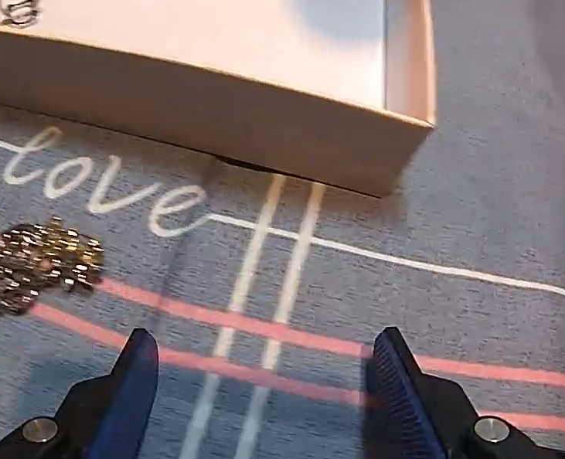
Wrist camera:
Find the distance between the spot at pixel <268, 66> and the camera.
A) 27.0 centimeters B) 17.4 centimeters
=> B
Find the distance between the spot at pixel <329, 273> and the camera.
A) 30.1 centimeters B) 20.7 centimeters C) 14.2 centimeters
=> C
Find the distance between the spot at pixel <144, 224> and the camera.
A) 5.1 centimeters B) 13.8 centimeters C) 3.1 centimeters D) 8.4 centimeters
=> B
